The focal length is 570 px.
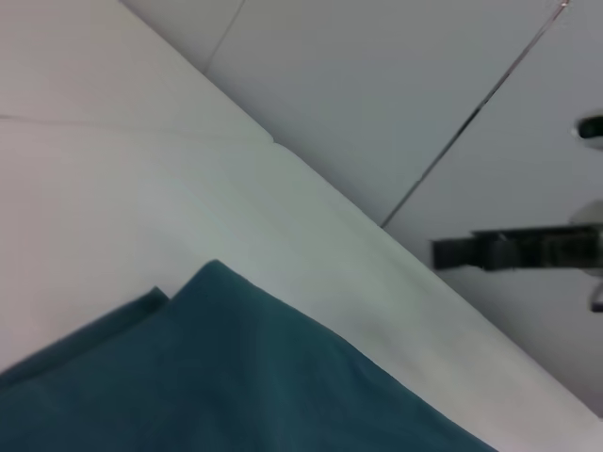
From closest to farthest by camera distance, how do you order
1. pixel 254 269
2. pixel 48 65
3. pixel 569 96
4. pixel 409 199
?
1. pixel 254 269
2. pixel 48 65
3. pixel 569 96
4. pixel 409 199

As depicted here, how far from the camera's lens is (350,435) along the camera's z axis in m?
0.359

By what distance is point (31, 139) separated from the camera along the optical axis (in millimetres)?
437

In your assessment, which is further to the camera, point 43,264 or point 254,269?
point 254,269

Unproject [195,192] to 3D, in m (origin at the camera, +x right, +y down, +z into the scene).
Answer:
(-0.093, -0.035, 0.534)

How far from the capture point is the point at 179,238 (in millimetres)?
446

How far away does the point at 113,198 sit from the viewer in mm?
438

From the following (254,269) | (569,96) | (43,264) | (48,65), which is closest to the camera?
(43,264)

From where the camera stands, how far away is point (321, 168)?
0.867 meters

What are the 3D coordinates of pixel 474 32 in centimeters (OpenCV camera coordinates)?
(23.3, -25.8, 75.5)

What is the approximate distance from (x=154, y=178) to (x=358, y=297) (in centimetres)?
22.3

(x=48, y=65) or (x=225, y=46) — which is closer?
(x=48, y=65)

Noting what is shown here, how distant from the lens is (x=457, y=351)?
599mm

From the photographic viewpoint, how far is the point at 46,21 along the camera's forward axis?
67.5cm

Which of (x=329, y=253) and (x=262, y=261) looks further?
(x=329, y=253)

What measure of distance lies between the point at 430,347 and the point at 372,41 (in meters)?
0.454

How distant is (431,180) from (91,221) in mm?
527

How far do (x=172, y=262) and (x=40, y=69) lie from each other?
27.3 cm

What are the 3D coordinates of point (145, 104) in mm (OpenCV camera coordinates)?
(-167, -141, 645)

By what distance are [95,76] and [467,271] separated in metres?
0.533

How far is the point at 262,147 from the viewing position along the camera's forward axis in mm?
779

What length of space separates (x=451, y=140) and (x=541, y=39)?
0.532 feet

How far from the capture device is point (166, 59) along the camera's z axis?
33.67 inches
